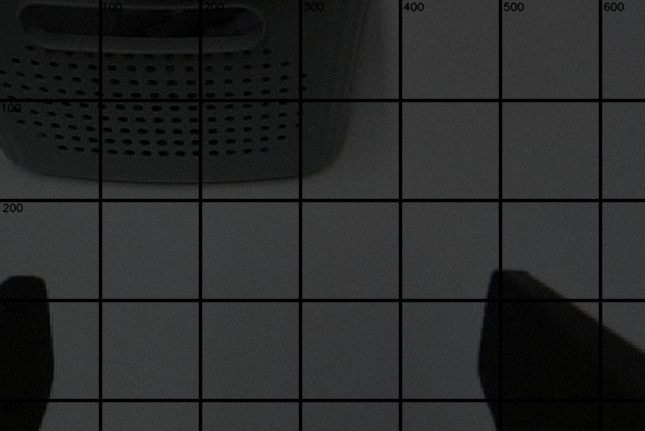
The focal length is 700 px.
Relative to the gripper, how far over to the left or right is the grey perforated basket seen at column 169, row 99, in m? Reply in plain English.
Best guess: 0.049 meters left.
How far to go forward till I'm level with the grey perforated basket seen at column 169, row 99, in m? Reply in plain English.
0.271 meters.
